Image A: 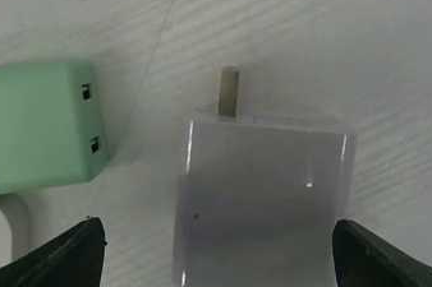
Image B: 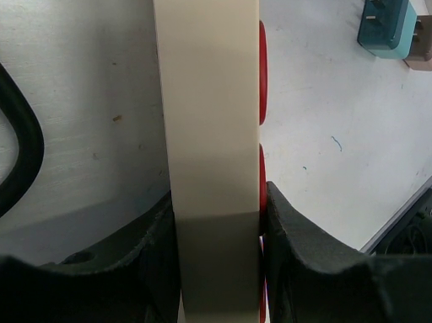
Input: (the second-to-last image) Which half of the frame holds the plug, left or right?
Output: Left
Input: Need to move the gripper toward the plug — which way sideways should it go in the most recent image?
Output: Right
